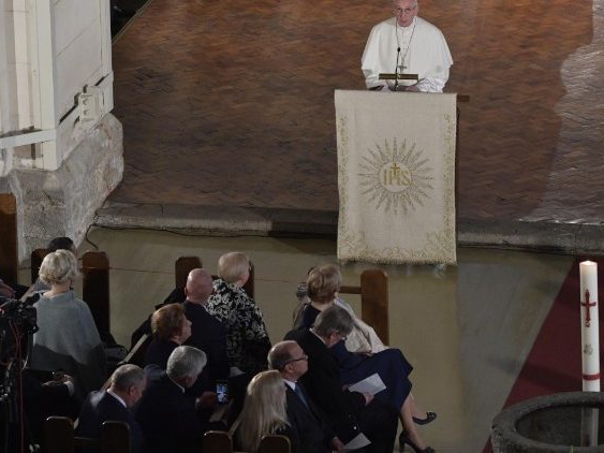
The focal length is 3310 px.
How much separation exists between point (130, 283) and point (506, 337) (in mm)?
2977

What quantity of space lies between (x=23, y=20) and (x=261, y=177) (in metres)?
4.07

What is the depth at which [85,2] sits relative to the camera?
23.0m

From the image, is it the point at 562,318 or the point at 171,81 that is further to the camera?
the point at 171,81

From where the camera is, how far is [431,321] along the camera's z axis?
20121 millimetres

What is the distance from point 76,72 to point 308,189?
8.01ft

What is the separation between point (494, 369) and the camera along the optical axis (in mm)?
18775

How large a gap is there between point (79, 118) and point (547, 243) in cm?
333

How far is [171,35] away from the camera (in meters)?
31.0

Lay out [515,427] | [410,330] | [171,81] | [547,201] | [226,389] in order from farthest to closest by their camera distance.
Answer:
1. [171,81]
2. [547,201]
3. [410,330]
4. [226,389]
5. [515,427]

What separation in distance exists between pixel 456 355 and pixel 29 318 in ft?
15.5

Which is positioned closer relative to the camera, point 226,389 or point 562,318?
point 226,389

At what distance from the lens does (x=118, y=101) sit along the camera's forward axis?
27.7 m

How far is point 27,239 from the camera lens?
72.0 ft

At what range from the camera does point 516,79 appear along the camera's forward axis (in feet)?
93.2

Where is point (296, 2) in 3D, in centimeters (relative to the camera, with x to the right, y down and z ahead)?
(-5, -219, 3247)

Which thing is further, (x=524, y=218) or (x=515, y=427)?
(x=524, y=218)

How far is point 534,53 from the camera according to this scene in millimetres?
29566

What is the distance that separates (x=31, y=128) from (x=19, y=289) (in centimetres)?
248

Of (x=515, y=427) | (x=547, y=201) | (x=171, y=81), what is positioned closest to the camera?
(x=515, y=427)

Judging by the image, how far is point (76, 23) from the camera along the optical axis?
2259 centimetres

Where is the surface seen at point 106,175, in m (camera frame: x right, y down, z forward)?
(-1.41, -0.37, 23.95)

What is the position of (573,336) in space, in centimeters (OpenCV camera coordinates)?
(159, 65, 1944)
